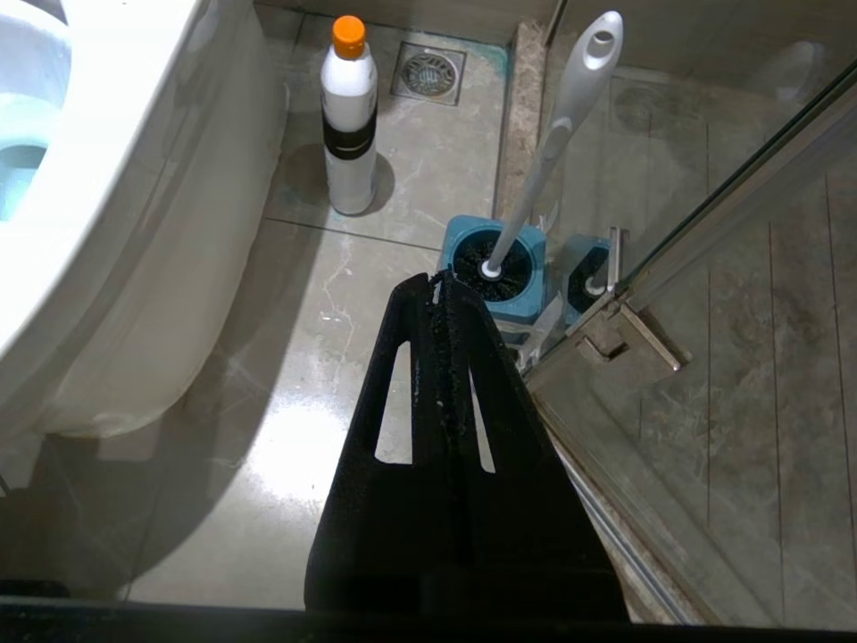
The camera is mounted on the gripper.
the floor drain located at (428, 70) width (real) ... 0.096 m
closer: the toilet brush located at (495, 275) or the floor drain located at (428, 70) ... the toilet brush
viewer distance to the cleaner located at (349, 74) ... 0.564 m
